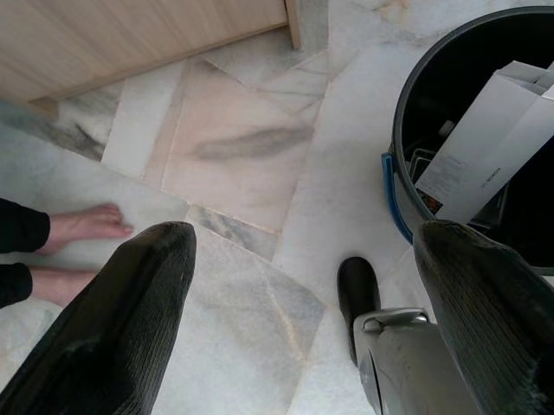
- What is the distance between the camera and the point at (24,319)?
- Maybe 721 millimetres.
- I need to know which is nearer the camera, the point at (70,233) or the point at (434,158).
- The point at (434,158), I think.
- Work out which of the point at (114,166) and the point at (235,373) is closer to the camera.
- It looks like the point at (235,373) is nearer.
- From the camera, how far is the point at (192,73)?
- That's 745 millimetres.
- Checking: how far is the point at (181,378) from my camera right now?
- Roughly 651 millimetres.
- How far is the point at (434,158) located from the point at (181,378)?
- The distance is about 586 millimetres.
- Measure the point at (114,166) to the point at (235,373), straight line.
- About 482 millimetres apart.
